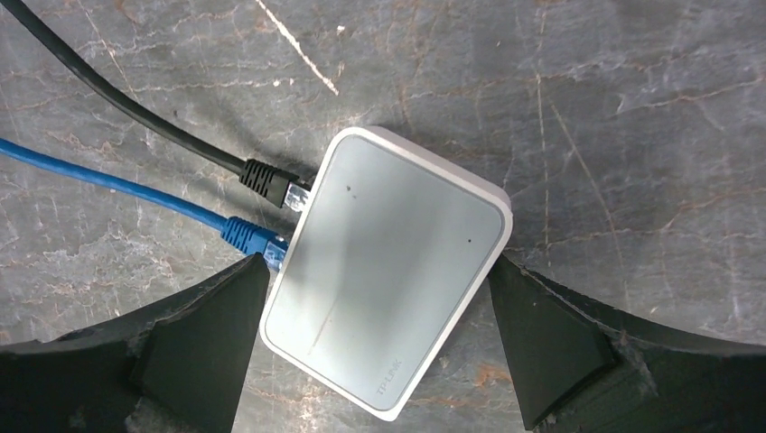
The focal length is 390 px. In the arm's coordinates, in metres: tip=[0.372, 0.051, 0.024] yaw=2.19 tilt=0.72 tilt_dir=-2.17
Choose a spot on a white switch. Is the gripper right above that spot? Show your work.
White switch: pixel (388, 271)
Spot straight below the gripper: (376, 261)
Gap right in the image ≈ 0.007 m
Gap up in the image ≈ 0.000 m
Image right, in the arm's axes = (cos(yaw), sin(yaw)) = (cos(2.19), sin(2.19)) = (-0.580, 0.814)
Image up, in the arm's axes = (-sin(yaw), cos(yaw)) = (-0.814, -0.580)
Move = gap right × image right + gap up × image up = 0.007 × (-0.580, 0.814) + 0.000 × (-0.814, -0.580) = (-0.004, 0.006) m
Goal = tip + move = (0.372, 0.051) + (-0.004, 0.006) = (0.368, 0.057) m
Distance to move = √((-0.004)² + 0.006²) = 0.007 m
Lined up (within 0.02 m)? 0.007 < 0.02, so yes
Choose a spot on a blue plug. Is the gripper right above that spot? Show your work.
Blue plug: pixel (248, 236)
Spot straight below the gripper: (376, 261)
Gap right in the image ≈ -0.056 m
Gap up in the image ≈ 0.006 m
Image right, in the arm's axes = (cos(yaw), sin(yaw)) = (cos(2.19), sin(2.19)) = (-0.580, 0.814)
Image up, in the arm's axes = (-sin(yaw), cos(yaw)) = (-0.814, -0.580)
Move = gap right × image right + gap up × image up = -0.056 × (-0.580, 0.814) + 0.006 × (-0.814, -0.580) = (0.028, -0.049) m
Goal = tip + move = (0.372, 0.051) + (0.028, -0.049) = (0.400, 0.002) m
Distance to move = √(0.028² + (-0.049)²) = 0.056 m
Lined up (within 0.02 m)? 0.056 ≥ 0.02, so no
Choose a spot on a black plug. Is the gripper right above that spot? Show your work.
Black plug: pixel (267, 180)
Spot straight below the gripper: (376, 261)
Gap right in the image ≈ -0.048 m
Gap up in the image ≈ 0.029 m
Image right, in the arm's axes = (cos(yaw), sin(yaw)) = (cos(2.19), sin(2.19)) = (-0.580, 0.814)
Image up, in the arm's axes = (-sin(yaw), cos(yaw)) = (-0.814, -0.580)
Move = gap right × image right + gap up × image up = -0.048 × (-0.580, 0.814) + 0.029 × (-0.814, -0.580) = (0.004, -0.056) m
Goal = tip + move = (0.372, 0.051) + (0.004, -0.056) = (0.376, -0.005) m
Distance to move = √(0.004² + (-0.056)²) = 0.056 m
Lined up (within 0.02 m)? 0.056 ≥ 0.02, so no
